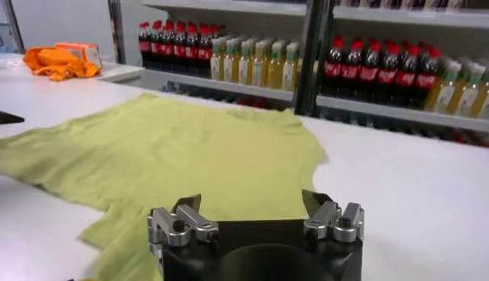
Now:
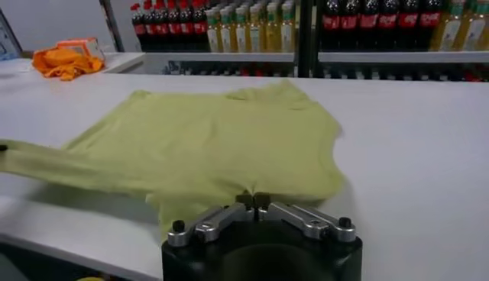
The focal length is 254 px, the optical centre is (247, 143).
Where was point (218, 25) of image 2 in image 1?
[222, 54]
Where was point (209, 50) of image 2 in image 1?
[210, 76]
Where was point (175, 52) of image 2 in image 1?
[175, 73]
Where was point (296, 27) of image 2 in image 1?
[298, 69]
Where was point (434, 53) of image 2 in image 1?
[428, 113]
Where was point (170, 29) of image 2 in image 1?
[174, 51]
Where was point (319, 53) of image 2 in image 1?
[318, 97]
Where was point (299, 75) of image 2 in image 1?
[295, 113]
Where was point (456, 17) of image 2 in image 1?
[450, 84]
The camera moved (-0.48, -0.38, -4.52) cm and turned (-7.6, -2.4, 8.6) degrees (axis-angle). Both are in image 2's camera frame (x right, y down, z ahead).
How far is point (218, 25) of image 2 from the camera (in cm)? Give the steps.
In image 1: (222, 54)
Lens distortion: small
With the camera's turn undone = (222, 54) rotated by (7.6, 2.4, -8.6) degrees = (215, 19)
Parallax in y = 19 - 25 = -6 px, too small to triangulate
Depth by eye: about 121.6 cm
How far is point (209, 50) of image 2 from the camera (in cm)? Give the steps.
In image 1: (210, 76)
Lens distortion: small
With the camera's turn undone = (210, 76) rotated by (7.6, 2.4, -8.6) degrees = (207, 45)
Parallax in y = 45 - 50 = -5 px, too small to triangulate
Depth by eye: about 129.9 cm
